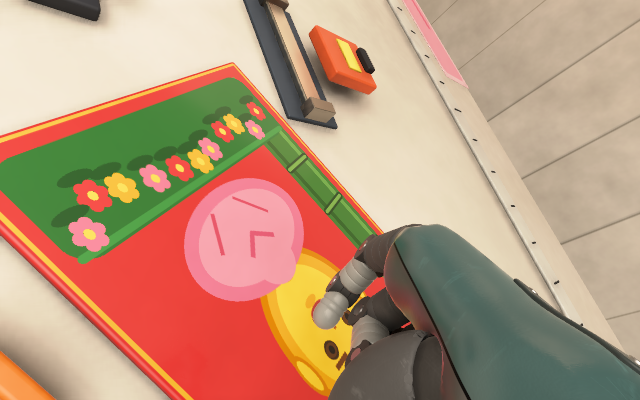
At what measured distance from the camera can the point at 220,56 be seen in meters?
0.384

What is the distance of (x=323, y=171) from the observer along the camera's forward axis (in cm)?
39.3

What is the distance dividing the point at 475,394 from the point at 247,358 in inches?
7.61

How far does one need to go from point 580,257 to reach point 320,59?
1436 mm

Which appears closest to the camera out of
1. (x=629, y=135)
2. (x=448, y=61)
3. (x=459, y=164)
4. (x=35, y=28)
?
(x=35, y=28)

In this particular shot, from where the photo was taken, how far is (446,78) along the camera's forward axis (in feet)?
3.120

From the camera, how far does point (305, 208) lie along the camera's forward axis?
13.61 inches

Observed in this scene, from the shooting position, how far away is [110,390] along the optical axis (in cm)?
19.0

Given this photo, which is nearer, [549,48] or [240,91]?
[240,91]

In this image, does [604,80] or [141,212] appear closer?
[141,212]

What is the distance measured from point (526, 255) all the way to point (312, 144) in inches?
19.97

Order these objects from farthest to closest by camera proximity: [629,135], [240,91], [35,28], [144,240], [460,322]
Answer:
1. [629,135]
2. [240,91]
3. [35,28]
4. [144,240]
5. [460,322]

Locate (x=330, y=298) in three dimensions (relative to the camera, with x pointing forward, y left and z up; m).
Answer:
(0.188, -0.005, -0.050)

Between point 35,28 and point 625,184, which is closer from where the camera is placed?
point 35,28

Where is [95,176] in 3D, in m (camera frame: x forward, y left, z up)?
(0.232, 0.140, 0.015)

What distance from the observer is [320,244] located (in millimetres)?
335

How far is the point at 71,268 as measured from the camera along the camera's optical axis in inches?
7.85

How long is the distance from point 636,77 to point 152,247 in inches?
67.12

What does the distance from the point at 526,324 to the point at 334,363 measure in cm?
22.6

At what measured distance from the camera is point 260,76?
414 mm

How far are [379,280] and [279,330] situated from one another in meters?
0.134

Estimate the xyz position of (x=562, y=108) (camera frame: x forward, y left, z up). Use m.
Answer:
(1.479, -0.961, 0.363)

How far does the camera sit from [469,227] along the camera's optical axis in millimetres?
585
